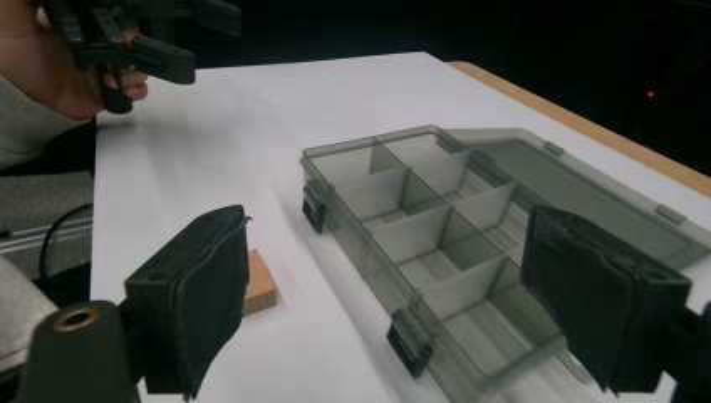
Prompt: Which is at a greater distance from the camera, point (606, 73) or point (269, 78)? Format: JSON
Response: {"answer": "point (606, 73)"}

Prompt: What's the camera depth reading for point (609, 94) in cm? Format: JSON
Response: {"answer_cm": 134.6}

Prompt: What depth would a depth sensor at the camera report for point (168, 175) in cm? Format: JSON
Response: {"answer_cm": 30.5}

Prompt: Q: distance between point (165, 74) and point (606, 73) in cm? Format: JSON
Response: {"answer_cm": 154.3}

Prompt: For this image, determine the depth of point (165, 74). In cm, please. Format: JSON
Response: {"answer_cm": 25.4}

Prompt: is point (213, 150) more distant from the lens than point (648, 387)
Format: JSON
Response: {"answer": true}

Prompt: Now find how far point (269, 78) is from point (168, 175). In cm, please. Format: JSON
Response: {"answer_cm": 23.8}

